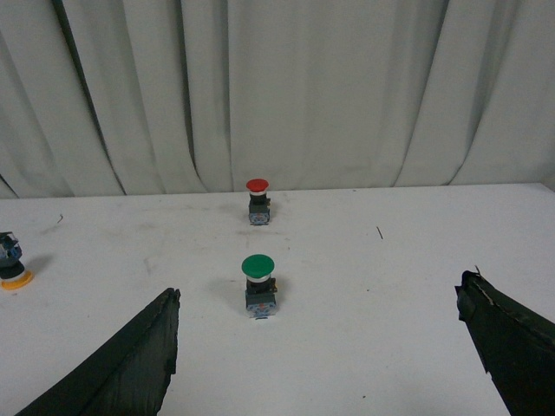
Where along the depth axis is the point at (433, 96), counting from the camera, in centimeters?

The estimated depth of the point at (433, 96) from the camera is 58.2 centimetres.

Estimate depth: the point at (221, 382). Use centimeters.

The range from the camera to the point at (221, 382) is 35.6 centimetres.

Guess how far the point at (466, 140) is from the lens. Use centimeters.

The camera is separated from the point at (466, 140) by 64.1 centimetres.

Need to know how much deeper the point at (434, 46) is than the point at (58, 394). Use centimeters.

How much farther the point at (434, 46) is than the point at (58, 394) from the camera: 48.8 centimetres.

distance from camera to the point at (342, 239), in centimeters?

The depth of the point at (342, 239) is 56.2 centimetres.

